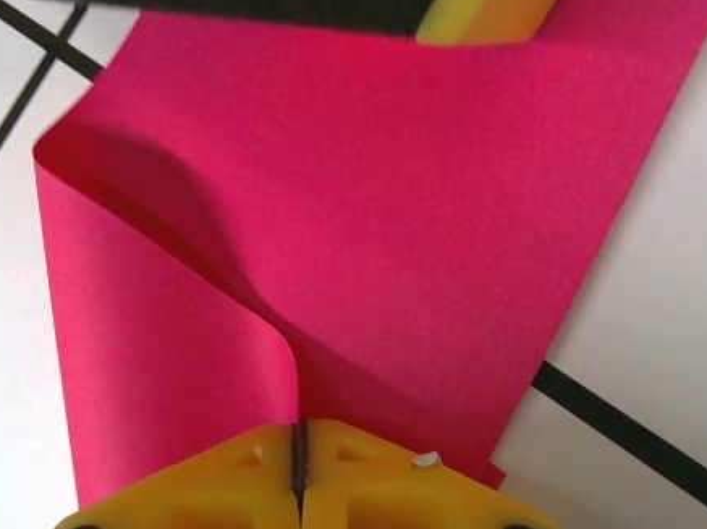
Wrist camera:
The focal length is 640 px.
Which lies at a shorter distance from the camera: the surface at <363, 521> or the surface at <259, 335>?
the surface at <363, 521>
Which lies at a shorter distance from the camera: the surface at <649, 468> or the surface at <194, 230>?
the surface at <649, 468>
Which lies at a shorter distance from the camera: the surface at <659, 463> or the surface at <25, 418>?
the surface at <659, 463>
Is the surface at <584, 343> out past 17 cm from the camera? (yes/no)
no
